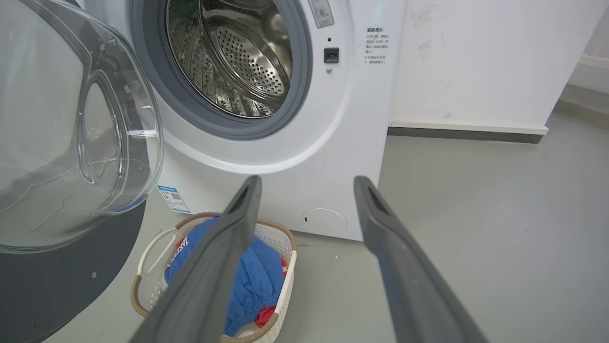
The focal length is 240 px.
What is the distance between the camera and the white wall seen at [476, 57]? around 31.3 in
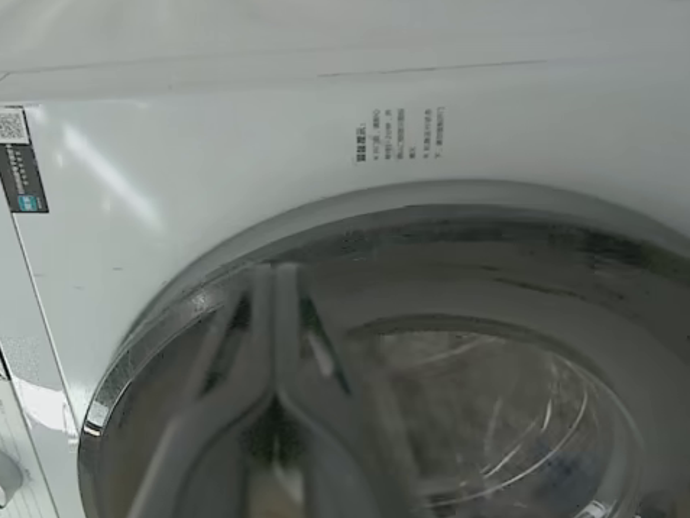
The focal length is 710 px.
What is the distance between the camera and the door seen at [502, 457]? around 23.0 in
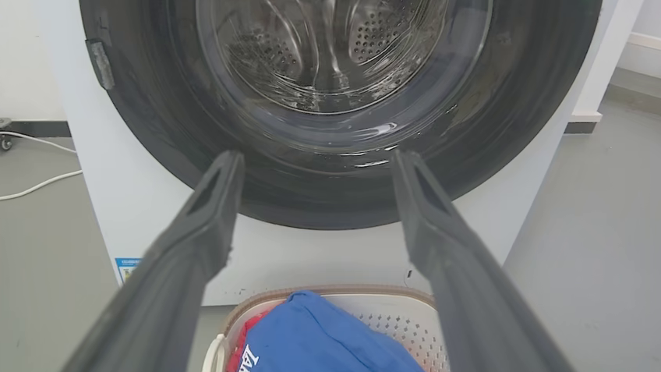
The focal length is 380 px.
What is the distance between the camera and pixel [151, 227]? around 20.2 in
